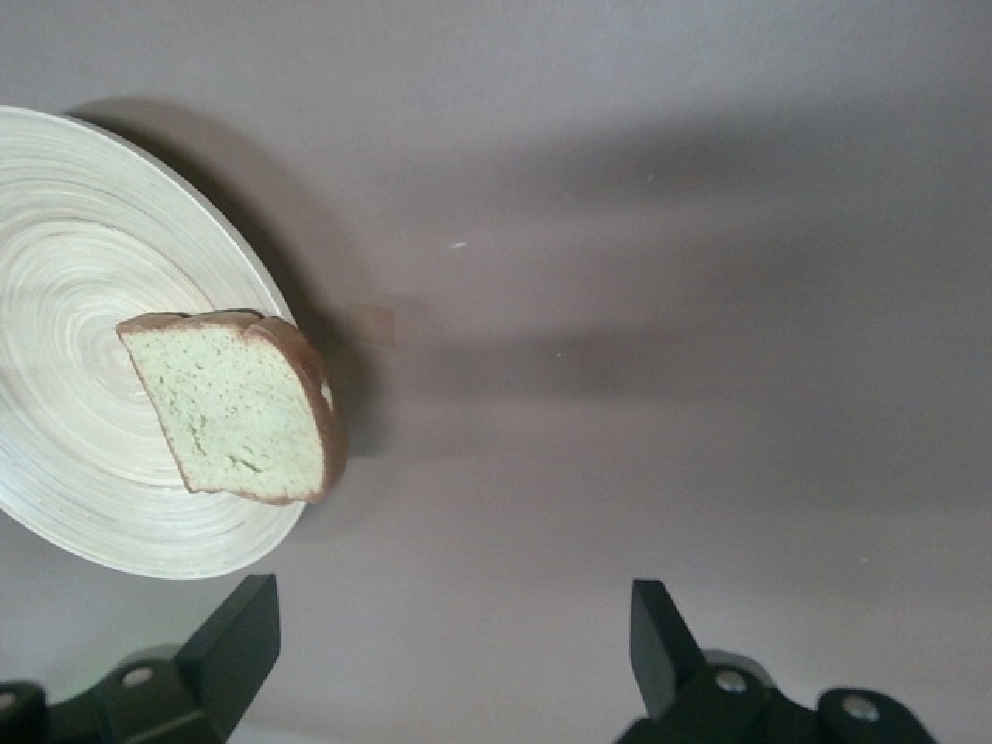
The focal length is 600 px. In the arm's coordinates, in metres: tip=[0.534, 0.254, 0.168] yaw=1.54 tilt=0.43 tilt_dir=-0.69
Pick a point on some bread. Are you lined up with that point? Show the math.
Bread: at (236, 383)
Where the gripper would land: (563, 350)
Gap right in the picture ≈ -0.165 m
Gap up in the picture ≈ -0.015 m
Picture right, in the arm's axes = (cos(yaw), sin(yaw)) = (cos(1.54), sin(1.54)) = (0.031, 1.000)
Picture up, in the arm's axes = (-sin(yaw), cos(yaw)) = (-1.000, 0.031)
Move = gap right × picture right + gap up × picture up = -0.165 × (0.031, 1.000) + (-0.015) × (-1.000, 0.031) = (0.010, -0.165) m
New position = tip + move = (0.534, 0.254) + (0.010, -0.165) = (0.544, 0.089) m
Distance to move = √(0.010² + (-0.165)²) = 0.165 m
Lined up (within 0.02 m)? 0.165 ≥ 0.02, so no
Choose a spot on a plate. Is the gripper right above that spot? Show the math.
Plate: at (109, 239)
Where the gripper would land: (563, 350)
Gap right in the picture ≈ -0.256 m
Gap up in the picture ≈ 0.049 m
Picture right, in the arm's axes = (cos(yaw), sin(yaw)) = (cos(1.54), sin(1.54)) = (0.031, 1.000)
Picture up, in the arm's axes = (-sin(yaw), cos(yaw)) = (-1.000, 0.031)
Move = gap right × picture right + gap up × picture up = -0.256 × (0.031, 1.000) + 0.049 × (-1.000, 0.031) = (-0.057, -0.254) m
New position = tip + move = (0.534, 0.254) + (-0.057, -0.254) = (0.477, 0.000) m
Distance to move = √((-0.057)² + (-0.254)²) = 0.260 m
Lined up (within 0.02 m)? 0.260 ≥ 0.02, so no
